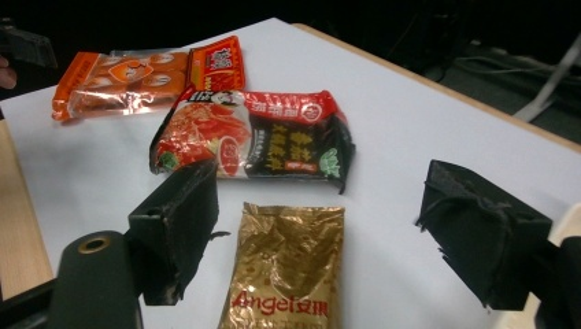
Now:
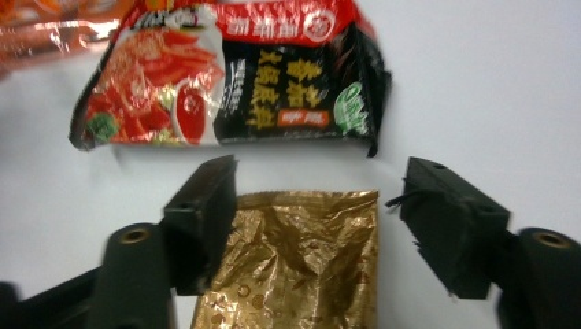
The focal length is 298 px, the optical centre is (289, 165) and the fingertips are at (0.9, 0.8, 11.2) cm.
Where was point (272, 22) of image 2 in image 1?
[281, 106]
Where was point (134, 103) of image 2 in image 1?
[190, 147]
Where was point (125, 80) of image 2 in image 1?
[184, 132]
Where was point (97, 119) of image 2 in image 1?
[166, 155]
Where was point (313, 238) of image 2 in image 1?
[305, 234]
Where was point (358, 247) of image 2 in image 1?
[332, 237]
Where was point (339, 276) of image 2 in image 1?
[320, 252]
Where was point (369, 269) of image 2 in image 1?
[338, 248]
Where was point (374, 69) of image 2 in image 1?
[345, 141]
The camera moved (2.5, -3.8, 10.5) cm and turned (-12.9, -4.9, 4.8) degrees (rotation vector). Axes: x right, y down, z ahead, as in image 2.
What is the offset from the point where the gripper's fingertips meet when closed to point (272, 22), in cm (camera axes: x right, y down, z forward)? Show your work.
Same point in image 1: (281, 106)
Lens distortion: small
With the camera's turn undone = (281, 106) rotated by (12.9, 4.9, -4.8) degrees = (299, 32)
Shift in x = 299 − 272 = 27 px
Pixels from centre = 299 − 289 = 10 px
Depth = (focal length × move right − pixels from centre × move ahead) ÷ shift = (298 × 2.5 − 10 × 10.5) ÷ 27 = (745 − 105) ÷ 27 = 640 ÷ 27 = 23.7 cm
Right of the camera = (x − centre x) × depth ÷ focal length = (272 − 289) × 23.7 ÷ 298 = -1.4 cm
Down from the camera = (y − centre y) × depth ÷ focal length = (22 − 165) × 23.7 ÷ 298 = -11.4 cm
Offset = (right, down, depth) − fingertips = (-1.4, -11.4, 23.7) − (0.9, 0.8, 11.2) = (-2.3, -12.2, 12.5) cm
Between the fingers? no
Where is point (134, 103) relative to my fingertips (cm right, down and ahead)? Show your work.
Same point in image 1: (190, 147)
Lens distortion: small
With the camera's turn undone = (190, 147) rotated by (12.9, 4.9, -4.8) degrees = (211, 86)
Shift in x = 211 − 134 = 77 px
Pixels from centre = 211 − 289 = -78 px
Depth = (focal length × move right − pixels from centre × move ahead) ÷ shift = (298 × 2.5 − (-78) × 10.5) ÷ 77 = (745 − (-819)) ÷ 77 = 1564 ÷ 77 = 20.3 cm
Right of the camera = (x − centre x) × depth ÷ focal length = (134 − 289) × 20.3 ÷ 298 = -10.6 cm
Down from the camera = (y − centre y) × depth ÷ focal length = (103 − 165) × 20.3 ÷ 298 = -4.2 cm
Offset = (right, down, depth) − fingertips = (-10.6, -4.2, 20.3) − (0.9, 0.8, 11.2) = (-11.5, -5.0, 9.1) cm
Between the fingers? no
